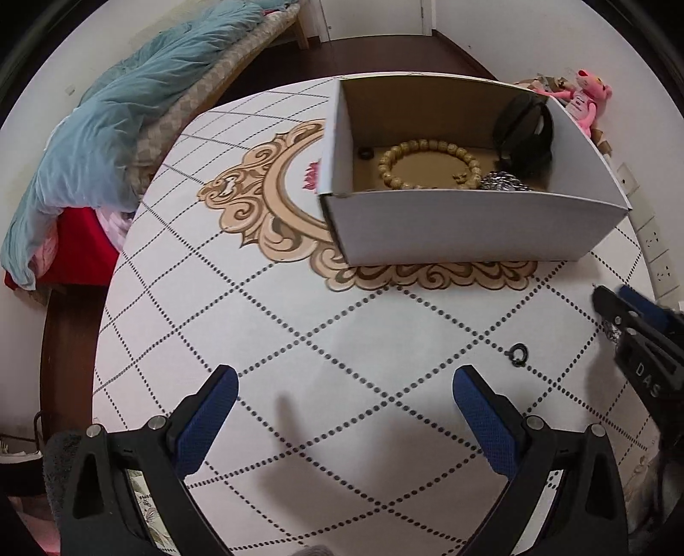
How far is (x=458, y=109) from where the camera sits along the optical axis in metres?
0.15

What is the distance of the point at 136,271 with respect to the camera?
0.669ft

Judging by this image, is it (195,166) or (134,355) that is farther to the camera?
(195,166)

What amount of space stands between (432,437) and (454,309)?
0.247 feet

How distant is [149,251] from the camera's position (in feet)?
0.69

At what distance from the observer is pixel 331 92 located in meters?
0.13

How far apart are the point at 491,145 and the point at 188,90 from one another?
0.65 m

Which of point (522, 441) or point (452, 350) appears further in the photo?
point (452, 350)

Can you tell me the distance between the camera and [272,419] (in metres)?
0.14

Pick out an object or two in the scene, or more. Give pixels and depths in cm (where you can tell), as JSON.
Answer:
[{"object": "wooden bead bracelet", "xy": [428, 165]}, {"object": "blue quilt", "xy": [107, 141]}, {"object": "small black ring", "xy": [518, 354]}, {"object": "open white cardboard box", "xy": [470, 227], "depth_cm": 11.7}, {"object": "pink plush toy", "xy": [588, 101]}, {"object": "silver chain", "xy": [505, 182]}]

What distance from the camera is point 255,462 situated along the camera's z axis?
13.1 cm

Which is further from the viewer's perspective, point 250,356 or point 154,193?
point 154,193

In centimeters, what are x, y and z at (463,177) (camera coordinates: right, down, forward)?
(9.3, -8.8, 17.6)

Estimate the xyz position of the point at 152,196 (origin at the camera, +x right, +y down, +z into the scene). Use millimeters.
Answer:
(-234, -115, 244)

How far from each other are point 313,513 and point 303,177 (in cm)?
24.6

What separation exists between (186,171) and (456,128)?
290mm

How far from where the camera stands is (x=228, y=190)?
0.22 meters

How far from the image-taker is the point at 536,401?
117 millimetres
